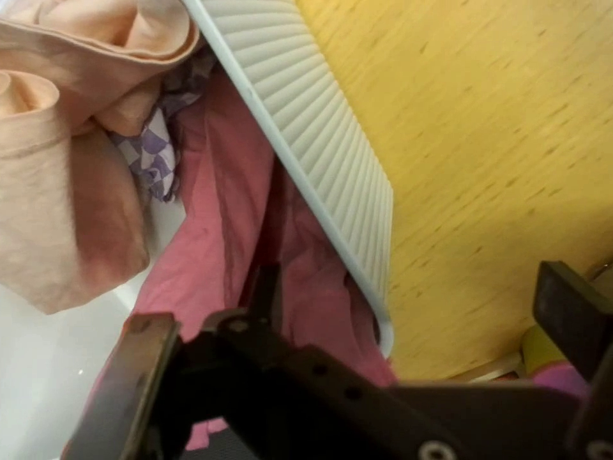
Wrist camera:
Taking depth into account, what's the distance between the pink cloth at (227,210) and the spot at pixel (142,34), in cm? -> I get 9.9 centimeters.
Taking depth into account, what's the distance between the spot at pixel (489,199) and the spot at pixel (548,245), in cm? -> I get 5.6 centimeters.
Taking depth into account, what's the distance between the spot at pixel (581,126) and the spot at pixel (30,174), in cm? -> I get 31.3 centimeters.
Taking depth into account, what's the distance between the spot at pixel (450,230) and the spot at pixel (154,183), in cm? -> I get 21.3 centimeters.
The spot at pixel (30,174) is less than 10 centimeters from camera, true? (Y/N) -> N.
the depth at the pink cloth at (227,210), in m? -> Approximately 0.273 meters.
